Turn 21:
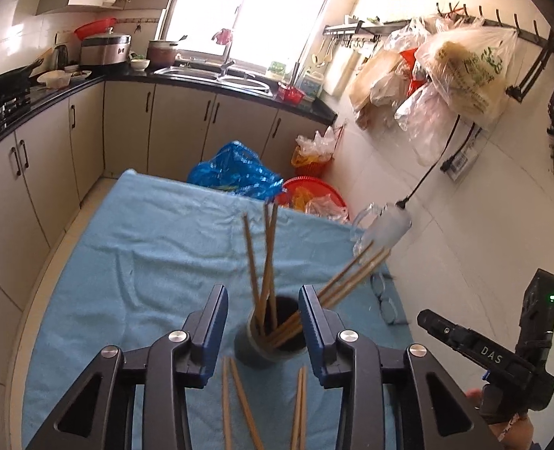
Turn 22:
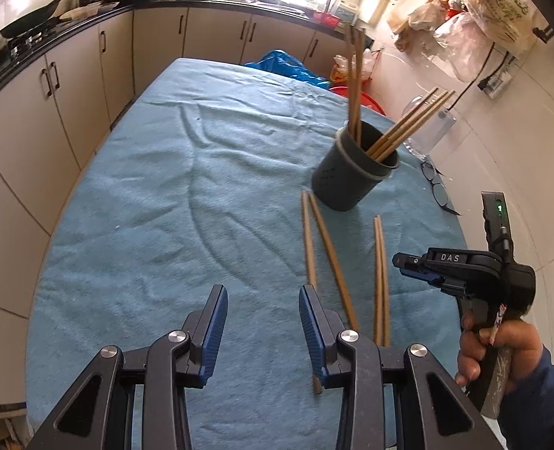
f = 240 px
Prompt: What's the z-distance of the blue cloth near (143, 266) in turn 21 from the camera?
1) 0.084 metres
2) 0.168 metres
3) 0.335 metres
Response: 3)

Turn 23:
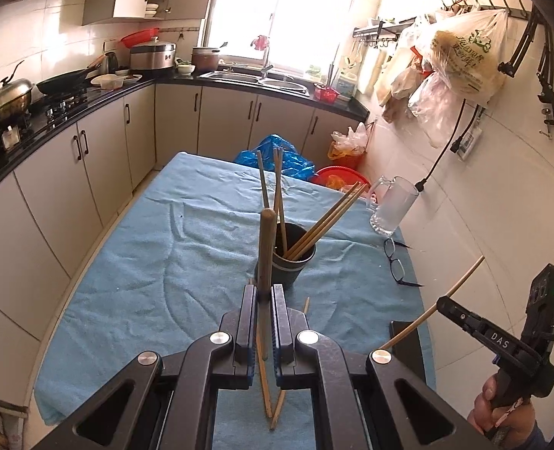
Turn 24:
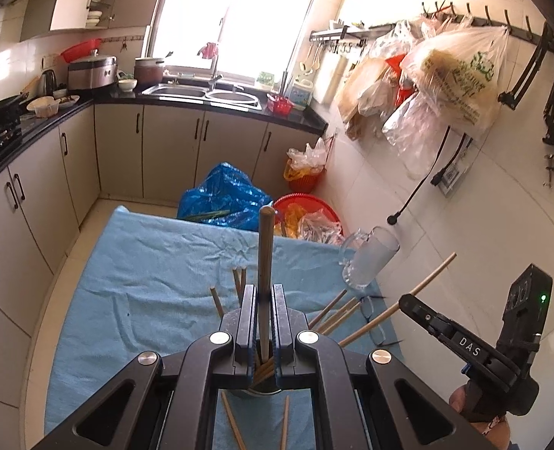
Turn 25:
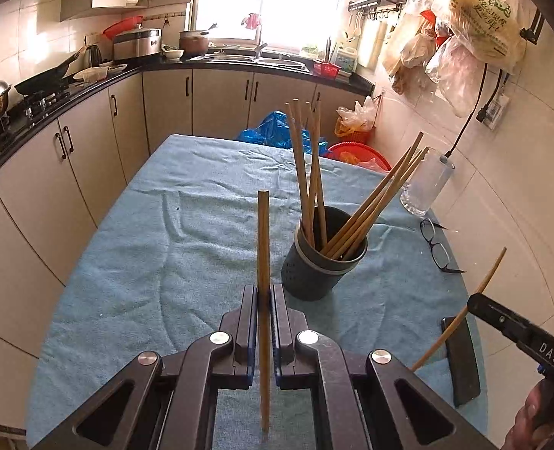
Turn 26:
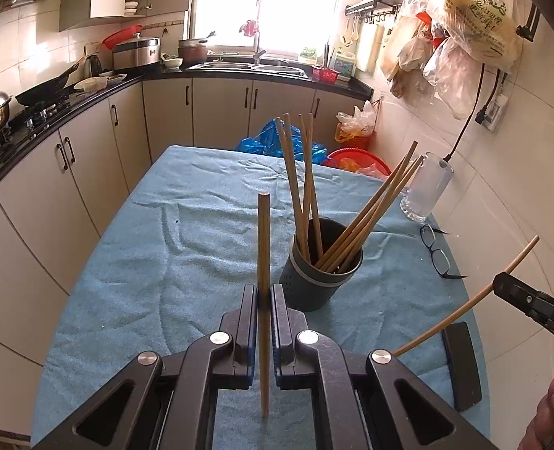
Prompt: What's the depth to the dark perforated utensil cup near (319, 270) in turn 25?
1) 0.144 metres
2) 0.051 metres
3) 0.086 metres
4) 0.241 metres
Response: 4)

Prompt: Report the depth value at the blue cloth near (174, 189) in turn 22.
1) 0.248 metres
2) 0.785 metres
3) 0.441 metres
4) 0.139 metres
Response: 1)

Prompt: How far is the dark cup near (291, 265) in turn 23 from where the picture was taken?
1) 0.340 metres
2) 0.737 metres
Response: 1)

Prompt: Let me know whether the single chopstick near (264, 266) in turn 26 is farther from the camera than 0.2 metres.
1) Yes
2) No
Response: 2)

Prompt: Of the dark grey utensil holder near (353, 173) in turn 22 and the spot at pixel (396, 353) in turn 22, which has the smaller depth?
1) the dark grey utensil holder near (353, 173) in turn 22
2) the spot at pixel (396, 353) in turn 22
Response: 2)

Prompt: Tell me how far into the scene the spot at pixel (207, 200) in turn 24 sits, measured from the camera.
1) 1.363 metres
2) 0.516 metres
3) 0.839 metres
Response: 3)

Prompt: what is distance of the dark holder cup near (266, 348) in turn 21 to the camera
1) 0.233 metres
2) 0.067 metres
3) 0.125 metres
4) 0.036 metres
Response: 1)

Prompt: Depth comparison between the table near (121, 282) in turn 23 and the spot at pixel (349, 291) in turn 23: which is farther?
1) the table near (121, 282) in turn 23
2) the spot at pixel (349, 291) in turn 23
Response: 2)

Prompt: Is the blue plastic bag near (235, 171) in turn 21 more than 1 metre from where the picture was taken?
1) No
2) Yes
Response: 1)

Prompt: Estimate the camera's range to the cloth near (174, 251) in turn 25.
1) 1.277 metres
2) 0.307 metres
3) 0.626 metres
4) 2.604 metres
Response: 2)

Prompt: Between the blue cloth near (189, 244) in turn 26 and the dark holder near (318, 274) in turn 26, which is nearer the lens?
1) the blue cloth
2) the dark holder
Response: 2)

